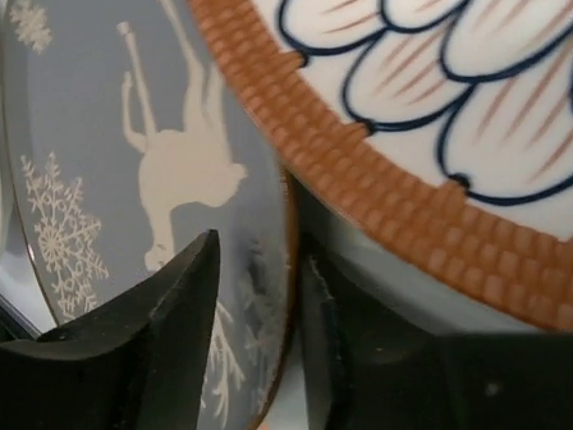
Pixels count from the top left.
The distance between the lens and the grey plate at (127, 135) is 20.5 cm.
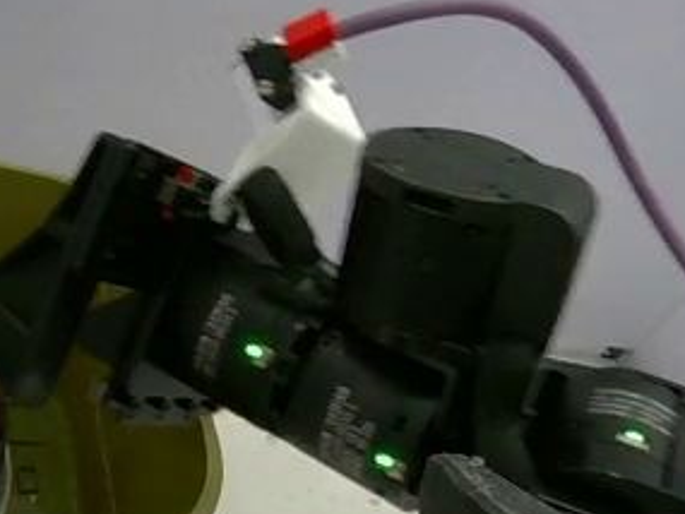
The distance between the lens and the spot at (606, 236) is 99.2 cm.
